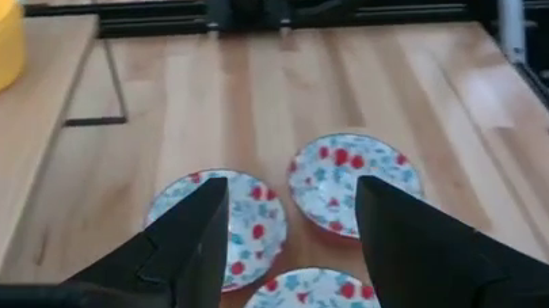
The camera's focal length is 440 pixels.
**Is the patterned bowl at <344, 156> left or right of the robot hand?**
Right.

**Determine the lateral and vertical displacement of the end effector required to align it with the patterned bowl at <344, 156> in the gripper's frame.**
7.8 cm right and 12.9 cm down.

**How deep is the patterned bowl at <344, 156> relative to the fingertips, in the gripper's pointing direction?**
31.0 cm.

